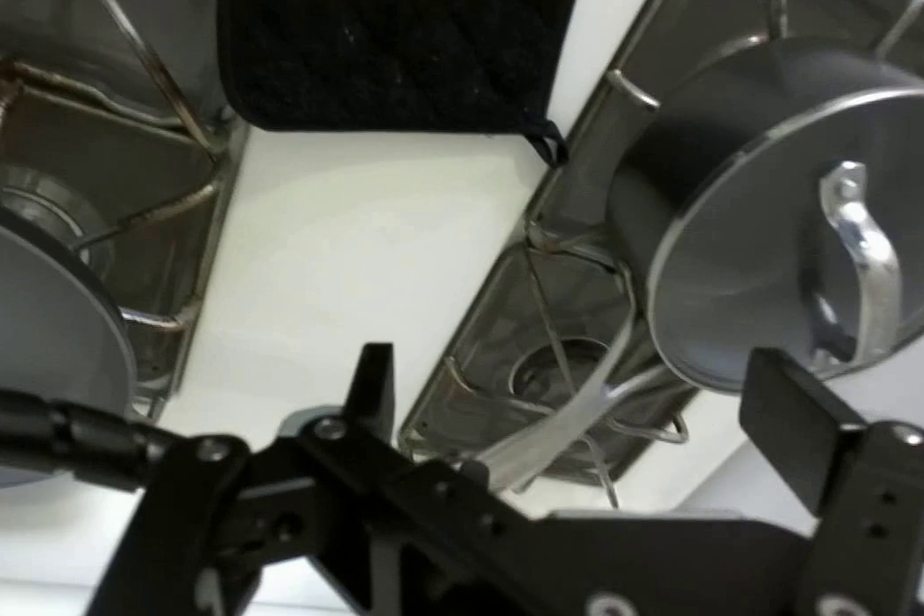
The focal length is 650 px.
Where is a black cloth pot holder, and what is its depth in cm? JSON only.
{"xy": [346, 57], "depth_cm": 32.2}
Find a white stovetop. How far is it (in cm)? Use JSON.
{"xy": [374, 216], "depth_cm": 39.5}
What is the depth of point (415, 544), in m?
0.089
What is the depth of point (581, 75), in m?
0.354
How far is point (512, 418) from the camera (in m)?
0.525
